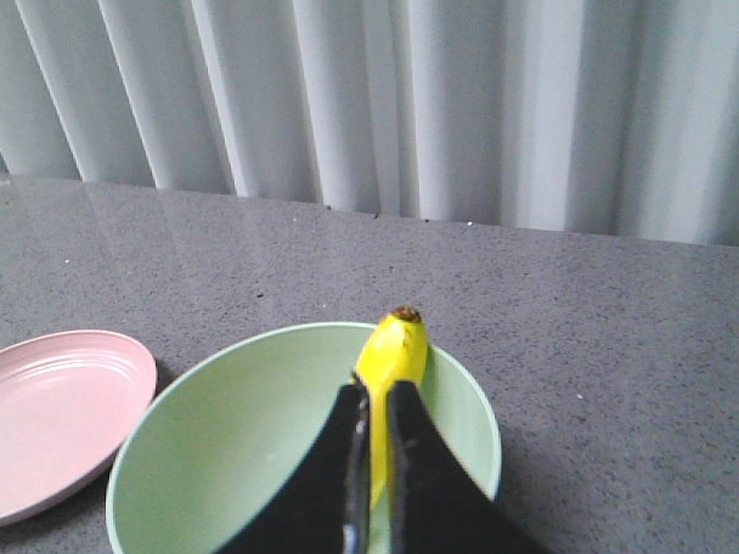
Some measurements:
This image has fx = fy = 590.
In terms of distance to the camera, between pixel (360, 519) and pixel (147, 77) the larger belongs to pixel (147, 77).
For pixel (461, 112) versus pixel (127, 247), closer to the camera is pixel (461, 112).
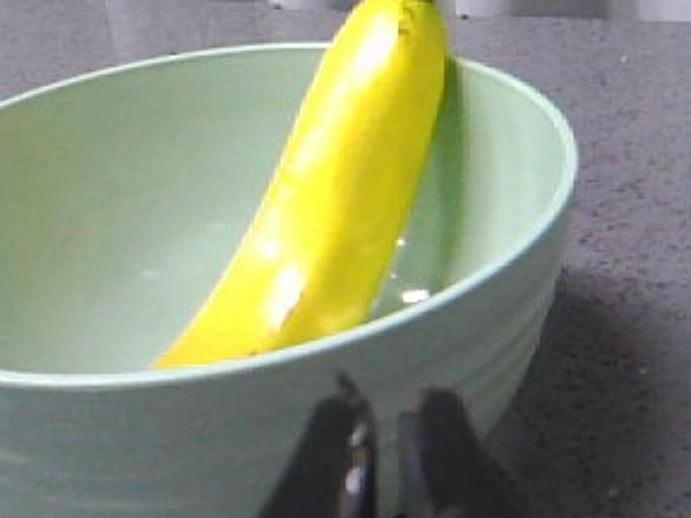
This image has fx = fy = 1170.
In terms of distance to the camera, between pixel (394, 219) and pixel (346, 351) the larger belongs to pixel (394, 219).
For pixel (111, 303) versus pixel (113, 8), closer to the camera is pixel (111, 303).
